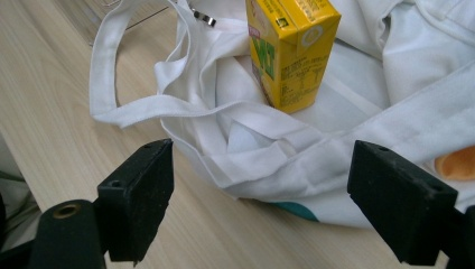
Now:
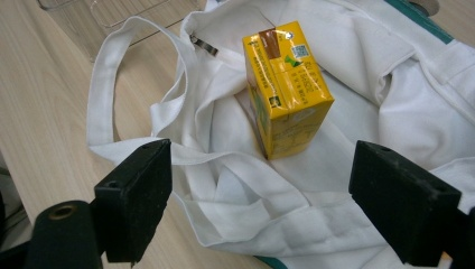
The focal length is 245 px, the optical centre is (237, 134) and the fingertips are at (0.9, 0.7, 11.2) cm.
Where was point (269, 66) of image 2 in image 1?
out of view
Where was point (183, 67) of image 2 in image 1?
[185, 28]
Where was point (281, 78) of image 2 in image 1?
[286, 2]
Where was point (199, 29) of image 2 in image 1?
[196, 1]
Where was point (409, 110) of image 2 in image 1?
[412, 48]
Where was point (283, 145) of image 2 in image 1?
[292, 89]
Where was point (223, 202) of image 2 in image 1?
[236, 151]
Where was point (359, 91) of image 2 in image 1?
[358, 45]
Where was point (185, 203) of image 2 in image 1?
[199, 156]
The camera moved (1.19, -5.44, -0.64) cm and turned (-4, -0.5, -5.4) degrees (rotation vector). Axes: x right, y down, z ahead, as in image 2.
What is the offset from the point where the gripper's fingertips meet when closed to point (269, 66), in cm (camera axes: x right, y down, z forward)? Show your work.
Same point in image 1: out of view, so can't triangulate
Depth by eye ≈ 15.5 cm
Right of the camera = (x - centre x) × depth / focal length = (269 - 237) × 15.5 / 245 = 2.0 cm
Down from the camera = (y - centre y) × depth / focal length = (66 - 134) × 15.5 / 245 = -4.3 cm
Offset = (right, down, depth) - fingertips = (2.0, -4.3, 15.5) - (0.9, 0.7, 11.2) = (1.1, -5.0, 4.3) cm
Would closing now pinch that exact spot? no
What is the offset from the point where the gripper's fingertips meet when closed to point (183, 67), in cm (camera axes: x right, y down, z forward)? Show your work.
Same point in image 1: (185, 28)
Lens distortion: small
Corrected for the turn = (185, 28) rotated by (4, 0.5, 5.4) degrees = (197, 3)
Disparity in y = 3 - 67 = -64 px
Pixels from centre = 3 - 134 = -131 px
Depth = (focal length × move down - pixels from centre × move ahead) / disparity = (245 × (-5.44) - (-131) × (-0.64)) / (-64) = (-1332.8 - 83.84) / (-64) = -1416.64 / (-64) = 22.1 cm
Right of the camera = (x - centre x) × depth / focal length = (183 - 237) × 22.1 / 245 = -4.9 cm
Down from the camera = (y - centre y) × depth / focal length = (67 - 134) × 22.1 / 245 = -6.0 cm
Offset = (right, down, depth) - fingertips = (-4.9, -6.0, 22.1) - (0.9, 0.7, 11.2) = (-5.8, -6.7, 10.9) cm
Would closing now pinch that exact spot? no
